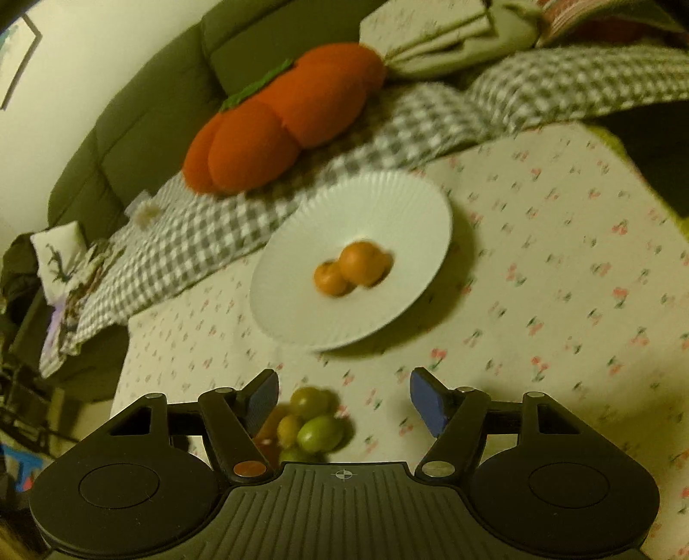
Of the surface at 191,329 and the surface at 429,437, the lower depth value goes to the surface at 429,437.
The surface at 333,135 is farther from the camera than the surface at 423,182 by 8.8 centimetres.
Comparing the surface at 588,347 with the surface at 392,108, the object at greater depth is the surface at 392,108.
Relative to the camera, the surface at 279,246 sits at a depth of 36.2 centimetres.
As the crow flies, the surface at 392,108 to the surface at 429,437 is 41.6 centimetres.
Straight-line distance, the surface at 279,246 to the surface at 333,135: 16.2 centimetres.
